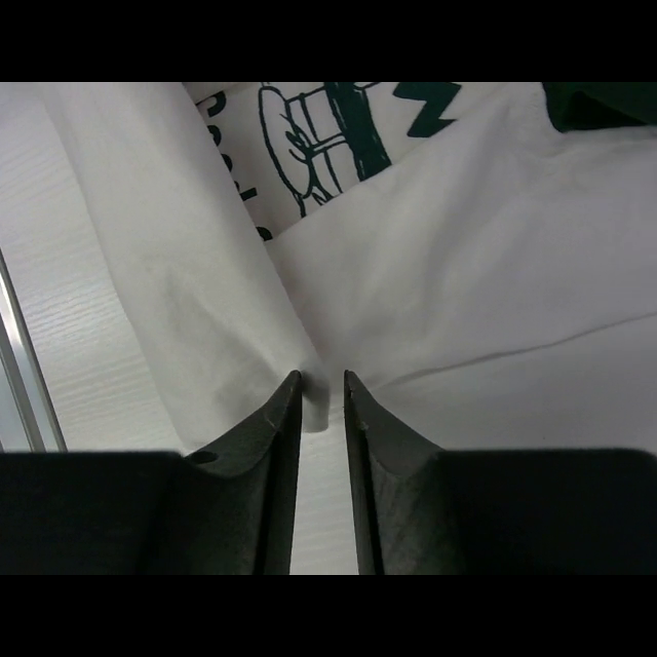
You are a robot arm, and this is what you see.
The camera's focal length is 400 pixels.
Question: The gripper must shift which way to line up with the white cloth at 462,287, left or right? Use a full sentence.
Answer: Measured against the claw, the white cloth at 462,287 lies right.

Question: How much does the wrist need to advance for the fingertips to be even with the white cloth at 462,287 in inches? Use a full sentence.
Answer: For the fingertips to be even with the white cloth at 462,287, the arm must advance 1.7 in.

